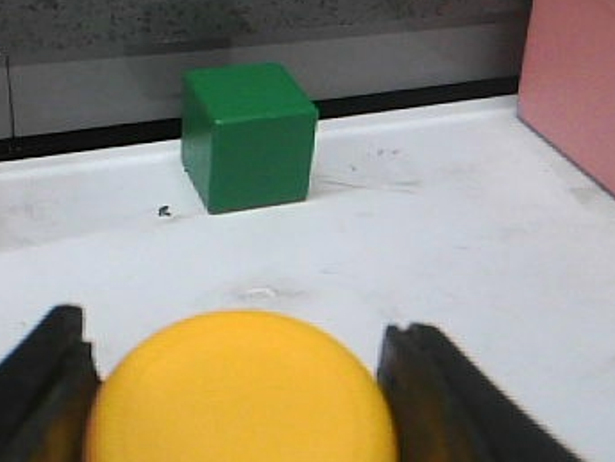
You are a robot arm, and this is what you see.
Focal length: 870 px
The distance from the camera to the spot at [358, 156] is 17.6 in.
Of the spot at [267, 423] and the spot at [480, 169], the one in front from the camera's view is the spot at [267, 423].
In the comparison between the spot at [193, 461] and the spot at [213, 283], the closer to the camera is the spot at [193, 461].
